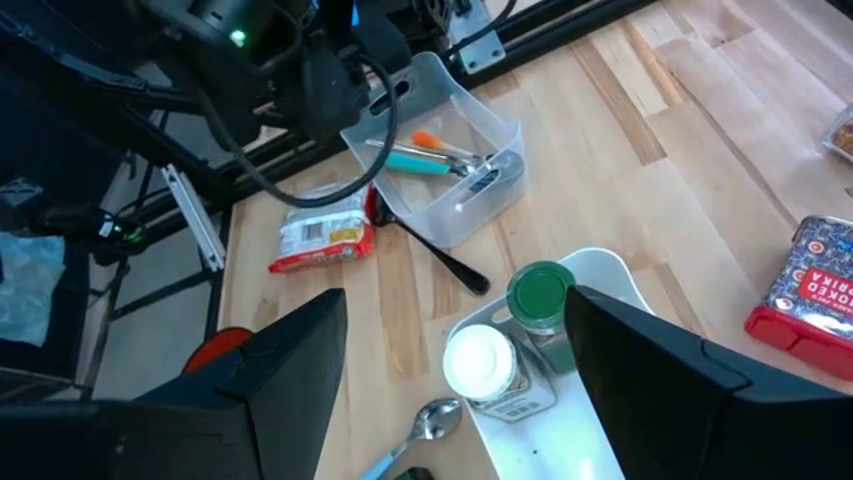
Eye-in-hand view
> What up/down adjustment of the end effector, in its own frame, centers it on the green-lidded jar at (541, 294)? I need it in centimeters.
7.0cm down
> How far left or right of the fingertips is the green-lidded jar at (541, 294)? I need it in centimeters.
6.1cm to the right
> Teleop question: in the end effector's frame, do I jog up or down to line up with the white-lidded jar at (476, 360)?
down
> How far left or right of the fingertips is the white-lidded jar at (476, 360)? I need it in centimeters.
2.1cm to the right
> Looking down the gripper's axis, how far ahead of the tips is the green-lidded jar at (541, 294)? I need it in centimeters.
around 14.0cm
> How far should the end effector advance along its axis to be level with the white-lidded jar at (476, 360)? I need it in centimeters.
around 12.4cm
